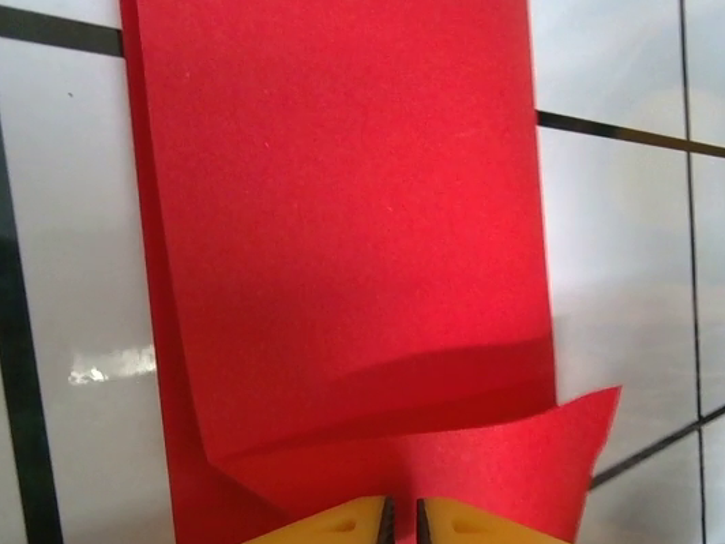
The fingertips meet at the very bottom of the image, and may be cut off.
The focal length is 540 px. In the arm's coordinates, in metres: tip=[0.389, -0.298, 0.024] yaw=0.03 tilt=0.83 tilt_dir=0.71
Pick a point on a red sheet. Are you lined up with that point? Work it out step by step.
Red sheet: pixel (335, 145)
Spot straight below the gripper: (363, 504)
Error right in the image ≈ -0.007 m
Error up in the image ≈ 0.067 m
Image right, in the arm's axes = (cos(yaw), sin(yaw)) = (cos(0.03), sin(0.03)) = (1.000, 0.030)
Image up, in the arm's axes = (-sin(yaw), cos(yaw)) = (-0.030, 1.000)
Move = error right × image right + error up × image up = -0.007 × (1.000, 0.030) + 0.067 × (-0.030, 1.000) = (-0.009, 0.067) m
New position = tip + move = (0.389, -0.298) + (-0.009, 0.067) = (0.380, -0.231) m
Length of the move = √((-0.009)² + 0.067²) = 0.068 m
Lined up (within 0.02 m)? 0.068 ≥ 0.02, so no
